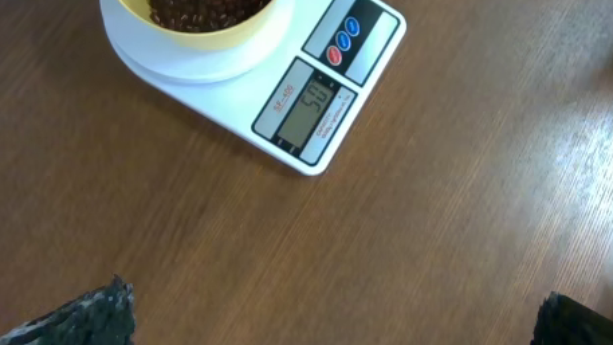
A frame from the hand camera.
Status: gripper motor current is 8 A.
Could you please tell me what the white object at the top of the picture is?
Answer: A digital kitchen scale.
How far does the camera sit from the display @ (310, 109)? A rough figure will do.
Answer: approx. 0.33 m
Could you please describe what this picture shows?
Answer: A white digital scale with a yellow bowl of dark brown beans or pellets on it sits on a brown wood-grain surface, with dark gripper tips at the lower corners.
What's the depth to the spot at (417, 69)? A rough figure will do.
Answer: approx. 0.35 m
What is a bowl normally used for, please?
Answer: Holding food or other contents.
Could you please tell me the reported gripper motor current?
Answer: The reported gripper motor current is 8 A.
